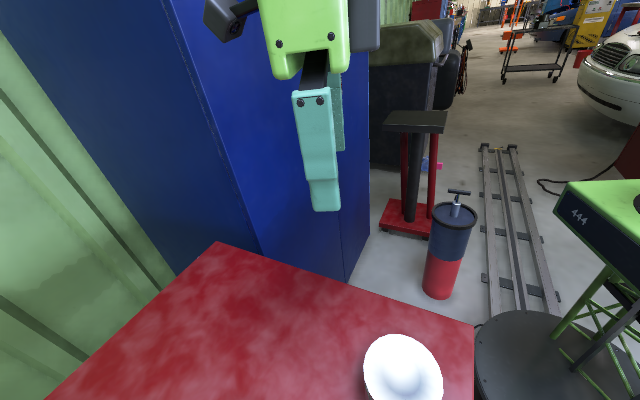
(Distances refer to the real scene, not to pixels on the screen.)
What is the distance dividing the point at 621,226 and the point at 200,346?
0.696 metres

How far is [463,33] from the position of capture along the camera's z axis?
12968 millimetres

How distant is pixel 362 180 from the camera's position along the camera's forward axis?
131.6 cm

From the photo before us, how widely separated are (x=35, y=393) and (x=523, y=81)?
6298 mm

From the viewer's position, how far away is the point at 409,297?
130.2 centimetres

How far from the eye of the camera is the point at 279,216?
2.202 ft

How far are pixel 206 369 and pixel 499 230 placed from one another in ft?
5.908

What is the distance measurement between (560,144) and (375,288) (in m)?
2.496

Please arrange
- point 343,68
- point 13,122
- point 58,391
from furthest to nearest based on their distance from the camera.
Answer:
point 13,122, point 58,391, point 343,68

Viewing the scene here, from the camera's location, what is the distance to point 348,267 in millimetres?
1350

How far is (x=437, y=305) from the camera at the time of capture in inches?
49.14

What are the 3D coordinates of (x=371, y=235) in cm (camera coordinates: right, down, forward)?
(35.6, 24.6, 170.9)

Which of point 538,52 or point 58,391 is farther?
point 538,52

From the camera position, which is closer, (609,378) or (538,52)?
(609,378)

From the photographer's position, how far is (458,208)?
1.002 meters

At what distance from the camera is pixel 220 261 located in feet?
1.761

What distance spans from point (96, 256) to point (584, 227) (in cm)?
135.2

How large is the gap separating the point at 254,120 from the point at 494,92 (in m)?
4.845

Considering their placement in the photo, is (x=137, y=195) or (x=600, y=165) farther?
(x=600, y=165)

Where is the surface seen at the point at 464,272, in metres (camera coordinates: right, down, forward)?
(0.809, 0.406, 1.383)

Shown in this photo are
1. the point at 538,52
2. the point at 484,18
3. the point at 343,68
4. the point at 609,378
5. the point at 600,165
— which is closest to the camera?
the point at 343,68

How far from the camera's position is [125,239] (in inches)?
37.19

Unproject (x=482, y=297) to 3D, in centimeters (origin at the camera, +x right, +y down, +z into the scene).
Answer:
(82.4, 49.5, 125.3)
